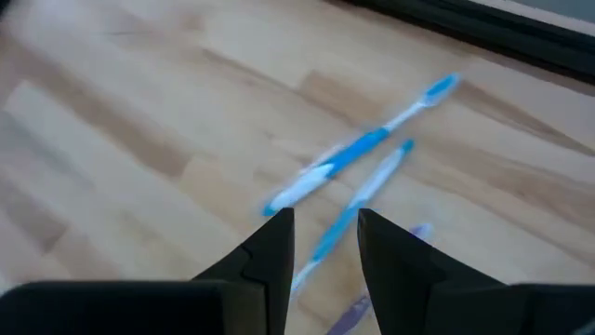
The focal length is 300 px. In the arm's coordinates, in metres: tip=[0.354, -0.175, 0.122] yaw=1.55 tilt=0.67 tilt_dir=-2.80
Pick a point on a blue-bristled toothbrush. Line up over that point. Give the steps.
Blue-bristled toothbrush: at (321, 171)
Spot straight below the gripper: (357, 234)
Offset right in the image ≈ -0.026 m
Offset up in the image ≈ 0.049 m
Image right, in the arm's axes = (cos(yaw), sin(yaw)) = (cos(1.55), sin(1.55)) = (0.021, 1.000)
Image up, in the arm's axes = (-sin(yaw), cos(yaw)) = (-1.000, 0.021)
Move = offset right * image right + offset up * image up = -0.026 * (0.021, 1.000) + 0.049 * (-1.000, 0.021) = (-0.050, -0.025) m
Goal = tip + move = (0.354, -0.175) + (-0.050, -0.025) = (0.304, -0.200) m
Distance to move = sqrt((-0.050)^2 + (-0.025)^2) = 0.056 m
Lined up before moving (within 0.02 m)? 0.056 >= 0.02, so no
